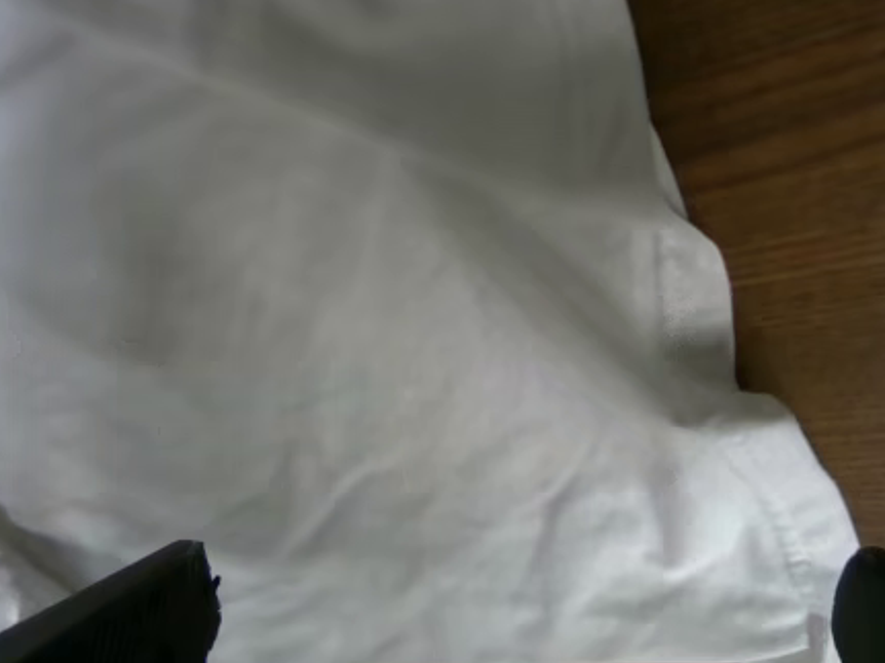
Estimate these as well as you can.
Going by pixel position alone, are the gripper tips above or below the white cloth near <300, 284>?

The gripper tips appear below the white cloth near <300, 284> in the frame.

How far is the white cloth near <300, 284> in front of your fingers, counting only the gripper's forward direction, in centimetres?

I'd say 15.7 centimetres.

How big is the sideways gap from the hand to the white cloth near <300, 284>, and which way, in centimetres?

Probably 8.3 centimetres to the left.

